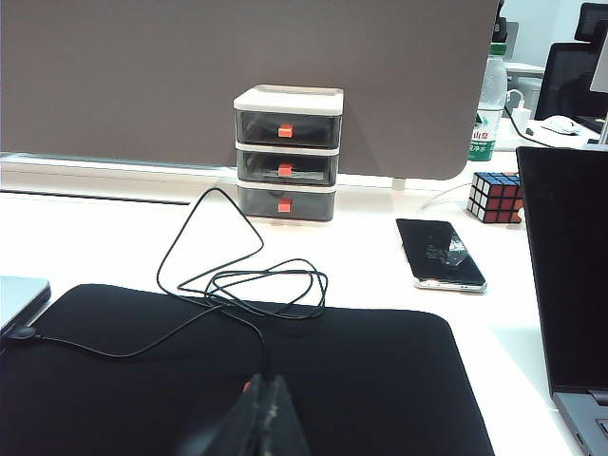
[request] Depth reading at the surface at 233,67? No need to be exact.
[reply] Looking through the camera, the surface at 233,67 is about 65cm away.
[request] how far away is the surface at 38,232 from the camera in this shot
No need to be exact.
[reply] From the viewpoint of this photo, the surface at 38,232 is 52cm away.
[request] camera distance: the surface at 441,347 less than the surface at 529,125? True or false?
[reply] True.
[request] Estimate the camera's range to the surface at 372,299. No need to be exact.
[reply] The distance from the camera to the surface at 372,299 is 42cm.
